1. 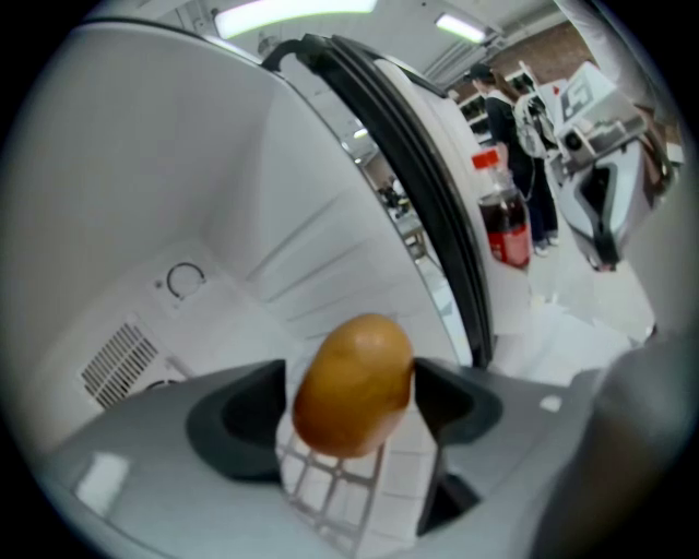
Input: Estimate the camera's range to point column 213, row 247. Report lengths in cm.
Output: 17.2
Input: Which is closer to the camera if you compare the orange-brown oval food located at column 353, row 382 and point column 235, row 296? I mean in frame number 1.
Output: orange-brown oval food located at column 353, row 382
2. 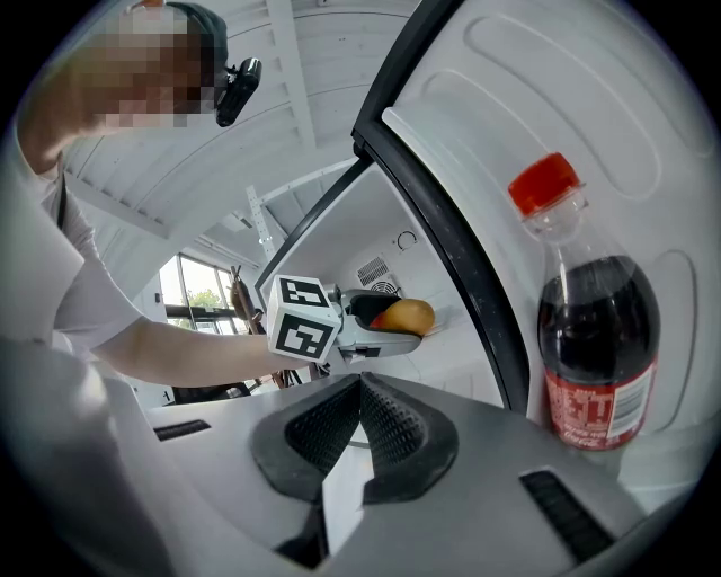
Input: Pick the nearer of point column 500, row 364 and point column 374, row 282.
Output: point column 500, row 364
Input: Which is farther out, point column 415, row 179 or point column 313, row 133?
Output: point column 313, row 133
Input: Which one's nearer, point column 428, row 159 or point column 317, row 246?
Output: point column 428, row 159
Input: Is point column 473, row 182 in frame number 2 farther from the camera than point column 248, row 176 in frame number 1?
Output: no
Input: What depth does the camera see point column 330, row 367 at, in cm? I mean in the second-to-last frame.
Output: 7.1
